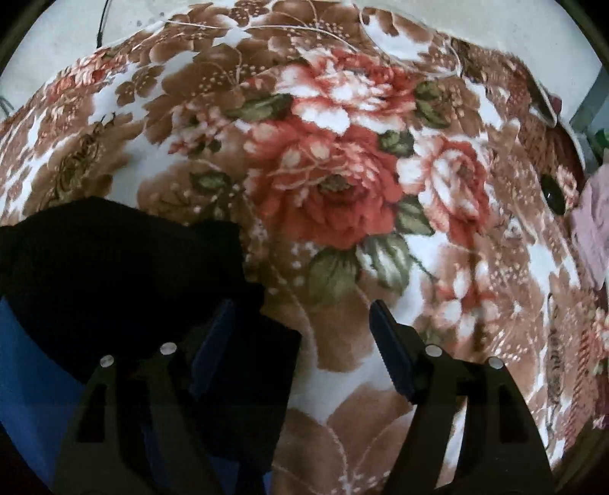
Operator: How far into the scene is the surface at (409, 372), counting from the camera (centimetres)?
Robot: Depth: 6.7 cm.
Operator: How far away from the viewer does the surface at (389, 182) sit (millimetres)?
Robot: Looks like 182 mm.
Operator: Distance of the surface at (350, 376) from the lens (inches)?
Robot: About 4.8 in from the camera.
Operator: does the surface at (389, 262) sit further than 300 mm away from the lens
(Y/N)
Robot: N
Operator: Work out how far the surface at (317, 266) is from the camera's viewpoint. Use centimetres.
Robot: 14.6 cm from the camera.
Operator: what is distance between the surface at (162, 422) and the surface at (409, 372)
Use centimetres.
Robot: Around 7.8 cm, point to point.
